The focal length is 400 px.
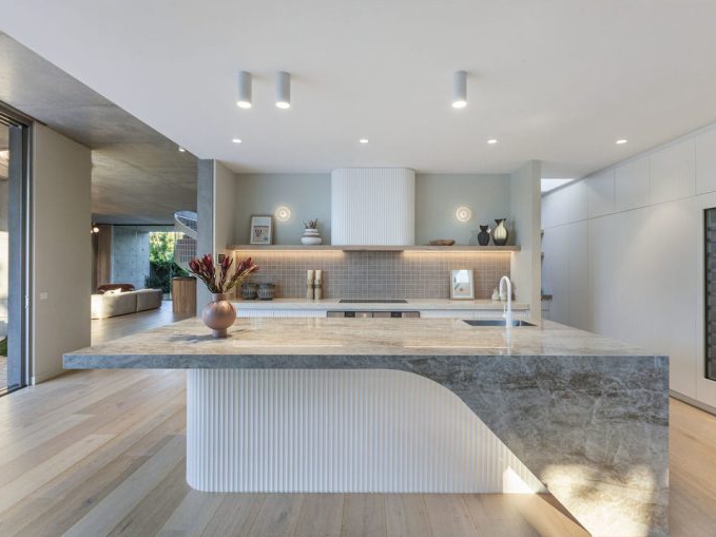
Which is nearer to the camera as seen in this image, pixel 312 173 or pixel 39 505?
pixel 39 505

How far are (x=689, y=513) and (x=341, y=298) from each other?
3551mm

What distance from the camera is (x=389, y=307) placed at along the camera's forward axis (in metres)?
4.29

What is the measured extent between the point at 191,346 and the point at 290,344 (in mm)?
450

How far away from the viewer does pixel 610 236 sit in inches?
179

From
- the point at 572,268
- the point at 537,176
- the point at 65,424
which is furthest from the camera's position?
the point at 572,268

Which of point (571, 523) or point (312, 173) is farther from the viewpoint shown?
point (312, 173)

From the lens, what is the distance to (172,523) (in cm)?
198

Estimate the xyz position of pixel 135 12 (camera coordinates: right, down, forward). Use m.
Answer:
(-1.03, -1.19, 1.88)

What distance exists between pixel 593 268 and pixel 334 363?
14.3ft

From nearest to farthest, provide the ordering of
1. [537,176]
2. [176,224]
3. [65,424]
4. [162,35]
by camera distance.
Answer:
[162,35] → [65,424] → [537,176] → [176,224]

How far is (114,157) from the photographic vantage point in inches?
221

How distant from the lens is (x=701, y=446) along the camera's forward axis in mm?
2754

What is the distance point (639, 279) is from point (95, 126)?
5884mm

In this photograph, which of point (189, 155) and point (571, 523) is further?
point (189, 155)

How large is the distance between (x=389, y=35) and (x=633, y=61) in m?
1.42

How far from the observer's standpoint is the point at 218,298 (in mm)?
2155

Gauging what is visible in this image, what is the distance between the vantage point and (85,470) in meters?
2.52

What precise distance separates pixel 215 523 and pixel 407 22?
261 cm

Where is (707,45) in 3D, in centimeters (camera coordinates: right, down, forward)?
(185, -118, 207)

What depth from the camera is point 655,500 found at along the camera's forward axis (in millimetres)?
1701

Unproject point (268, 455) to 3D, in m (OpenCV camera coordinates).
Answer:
(-0.50, 1.04, 2.24)

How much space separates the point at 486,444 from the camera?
87.0 inches
